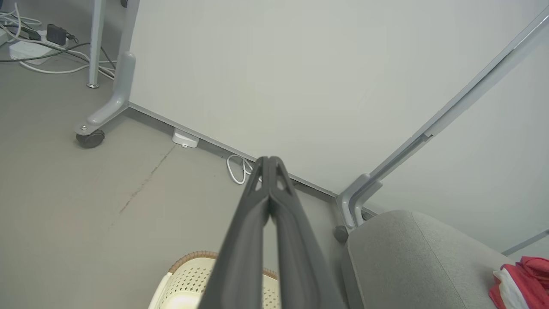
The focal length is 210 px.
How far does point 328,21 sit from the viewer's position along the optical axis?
568 mm

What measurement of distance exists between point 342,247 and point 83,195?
86.4cm

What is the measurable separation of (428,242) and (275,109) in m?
0.568

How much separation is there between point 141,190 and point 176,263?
322 mm

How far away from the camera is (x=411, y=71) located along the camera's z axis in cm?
63.8

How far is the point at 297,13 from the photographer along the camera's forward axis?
1.833ft

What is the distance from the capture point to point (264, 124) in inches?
29.61

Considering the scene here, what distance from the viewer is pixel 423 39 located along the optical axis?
587mm

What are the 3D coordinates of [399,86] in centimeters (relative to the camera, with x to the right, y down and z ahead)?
(40.0, -19.5, 66.6)

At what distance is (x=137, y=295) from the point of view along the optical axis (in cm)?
41.6

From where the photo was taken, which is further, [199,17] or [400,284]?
[199,17]

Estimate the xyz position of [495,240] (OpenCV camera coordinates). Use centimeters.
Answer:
(127.8, 54.8, 114.5)

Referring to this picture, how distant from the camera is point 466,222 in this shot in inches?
41.26

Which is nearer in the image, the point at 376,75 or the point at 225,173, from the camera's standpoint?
the point at 376,75

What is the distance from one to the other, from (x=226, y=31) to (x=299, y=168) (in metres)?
0.557

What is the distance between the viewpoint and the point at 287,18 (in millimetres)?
566

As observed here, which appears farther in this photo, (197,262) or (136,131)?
(136,131)
